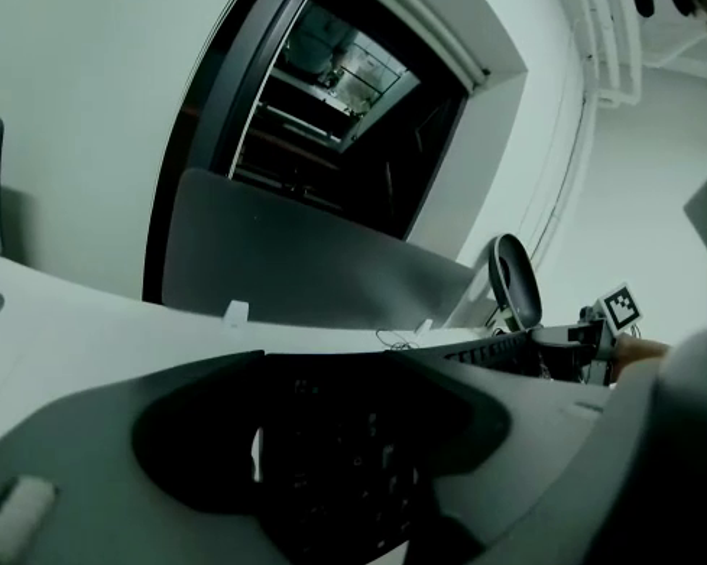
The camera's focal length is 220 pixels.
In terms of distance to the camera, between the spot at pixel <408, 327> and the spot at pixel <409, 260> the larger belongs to the spot at pixel <408, 327>.
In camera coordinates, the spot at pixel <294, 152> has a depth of 1106 millimeters.
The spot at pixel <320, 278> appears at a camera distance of 414 millimeters.
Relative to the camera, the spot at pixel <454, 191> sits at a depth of 743 millimeters.
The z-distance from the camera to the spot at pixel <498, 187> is 668 millimeters.
